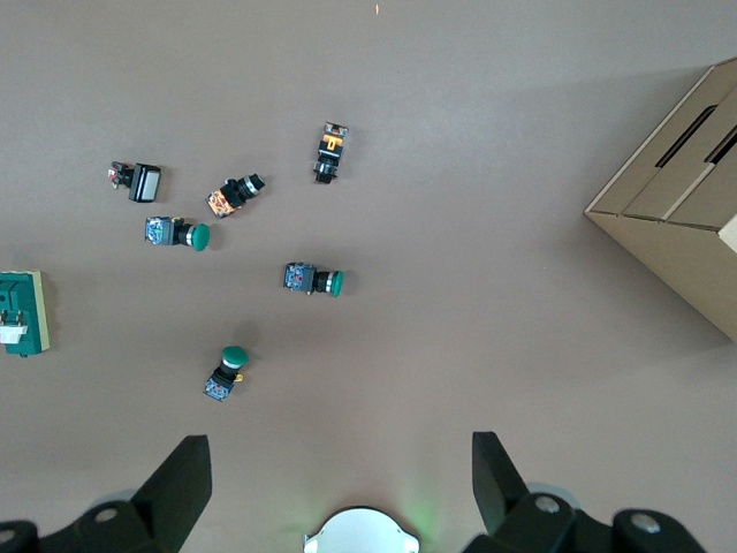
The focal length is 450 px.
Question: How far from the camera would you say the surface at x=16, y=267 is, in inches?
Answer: 25.4 in.

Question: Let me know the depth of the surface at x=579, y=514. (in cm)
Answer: About 10.5 cm.

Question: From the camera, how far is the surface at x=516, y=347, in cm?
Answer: 66.1 cm.

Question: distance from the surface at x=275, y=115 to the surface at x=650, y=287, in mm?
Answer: ~580 mm

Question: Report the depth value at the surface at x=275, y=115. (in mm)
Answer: The surface at x=275, y=115 sits about 595 mm away.

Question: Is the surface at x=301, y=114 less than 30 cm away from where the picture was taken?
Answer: no

